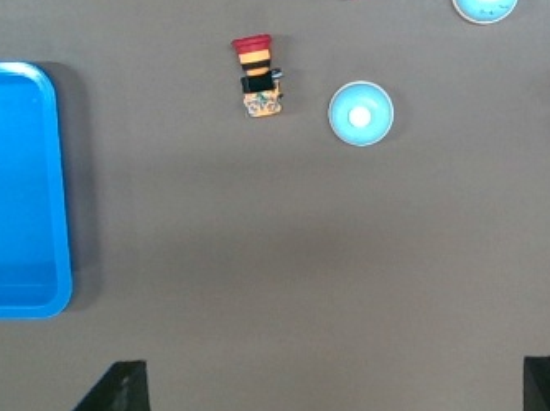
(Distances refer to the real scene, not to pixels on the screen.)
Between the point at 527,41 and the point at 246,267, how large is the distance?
0.37 metres

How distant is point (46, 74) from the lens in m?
0.68

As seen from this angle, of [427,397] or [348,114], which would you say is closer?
[348,114]

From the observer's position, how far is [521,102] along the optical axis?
0.59 meters

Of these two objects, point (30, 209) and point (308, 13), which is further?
point (30, 209)

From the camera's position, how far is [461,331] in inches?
26.00

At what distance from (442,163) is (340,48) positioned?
15.4cm

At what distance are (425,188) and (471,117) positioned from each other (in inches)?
3.35

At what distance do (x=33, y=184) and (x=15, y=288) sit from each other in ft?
0.38

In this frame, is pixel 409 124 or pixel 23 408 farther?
pixel 23 408

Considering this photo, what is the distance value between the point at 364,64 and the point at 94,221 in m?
0.33

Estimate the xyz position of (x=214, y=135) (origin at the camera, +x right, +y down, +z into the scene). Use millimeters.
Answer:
(-59, -72, 663)

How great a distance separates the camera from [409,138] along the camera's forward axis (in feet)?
2.05

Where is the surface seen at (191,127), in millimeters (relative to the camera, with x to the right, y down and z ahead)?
(-82, -81, 665)

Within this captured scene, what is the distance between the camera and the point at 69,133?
692mm

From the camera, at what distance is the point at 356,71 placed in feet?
2.03

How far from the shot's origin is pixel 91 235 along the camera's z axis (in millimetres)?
715

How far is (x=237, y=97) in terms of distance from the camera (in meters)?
0.65

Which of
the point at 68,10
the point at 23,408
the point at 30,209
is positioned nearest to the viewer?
the point at 68,10

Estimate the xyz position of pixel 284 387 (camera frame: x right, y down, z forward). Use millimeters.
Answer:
(13, 194, 714)

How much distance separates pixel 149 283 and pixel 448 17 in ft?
1.37

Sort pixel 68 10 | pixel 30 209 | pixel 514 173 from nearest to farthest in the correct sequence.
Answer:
pixel 514 173, pixel 68 10, pixel 30 209

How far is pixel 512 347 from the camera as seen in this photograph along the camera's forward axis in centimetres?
65.4
